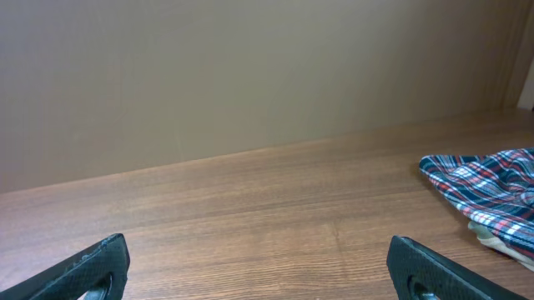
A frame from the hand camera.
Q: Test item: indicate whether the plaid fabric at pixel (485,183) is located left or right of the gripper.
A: right
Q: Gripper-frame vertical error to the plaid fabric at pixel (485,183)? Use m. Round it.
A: 0.13 m down
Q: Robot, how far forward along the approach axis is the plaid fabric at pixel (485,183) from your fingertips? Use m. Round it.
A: 0.25 m
